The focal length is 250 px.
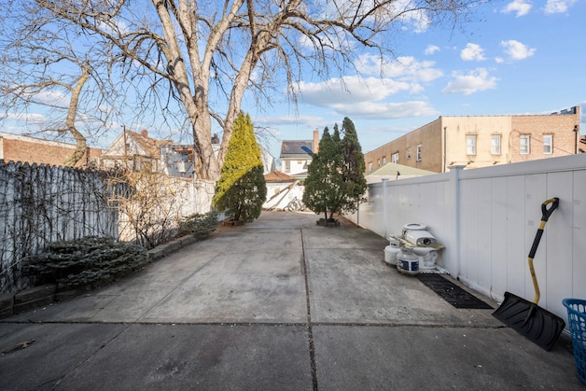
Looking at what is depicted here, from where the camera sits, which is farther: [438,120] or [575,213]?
[438,120]

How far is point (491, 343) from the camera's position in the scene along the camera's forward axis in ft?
7.20

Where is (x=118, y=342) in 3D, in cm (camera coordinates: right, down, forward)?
(-158, 134, 228)

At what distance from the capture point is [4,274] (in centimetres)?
301

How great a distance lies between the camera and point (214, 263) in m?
4.80

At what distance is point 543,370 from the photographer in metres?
1.85

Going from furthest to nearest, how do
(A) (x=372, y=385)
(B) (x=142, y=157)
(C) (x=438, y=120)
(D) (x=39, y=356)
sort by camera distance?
(C) (x=438, y=120)
(B) (x=142, y=157)
(D) (x=39, y=356)
(A) (x=372, y=385)

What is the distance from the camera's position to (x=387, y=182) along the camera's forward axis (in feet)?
23.2

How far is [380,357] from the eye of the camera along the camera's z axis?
2017 mm

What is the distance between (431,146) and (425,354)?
1702 cm

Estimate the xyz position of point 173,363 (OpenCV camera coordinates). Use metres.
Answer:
(-0.95, 1.33, 1.97)

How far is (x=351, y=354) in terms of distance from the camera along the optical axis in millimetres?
2062

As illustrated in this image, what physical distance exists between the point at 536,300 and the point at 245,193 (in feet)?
28.6

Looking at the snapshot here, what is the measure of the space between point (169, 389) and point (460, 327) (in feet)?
8.64

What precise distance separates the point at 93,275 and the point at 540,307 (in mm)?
5204

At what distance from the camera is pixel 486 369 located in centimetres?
188

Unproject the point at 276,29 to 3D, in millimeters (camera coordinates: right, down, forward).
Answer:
(-676, -6877, 10437)

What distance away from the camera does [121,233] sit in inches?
202

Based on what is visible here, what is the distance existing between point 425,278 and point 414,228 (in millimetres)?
928

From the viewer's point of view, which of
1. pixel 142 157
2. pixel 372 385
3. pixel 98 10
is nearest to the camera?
pixel 372 385

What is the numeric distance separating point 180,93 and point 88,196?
7.59m

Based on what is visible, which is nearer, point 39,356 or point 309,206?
point 39,356

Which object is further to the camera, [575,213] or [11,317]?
[11,317]
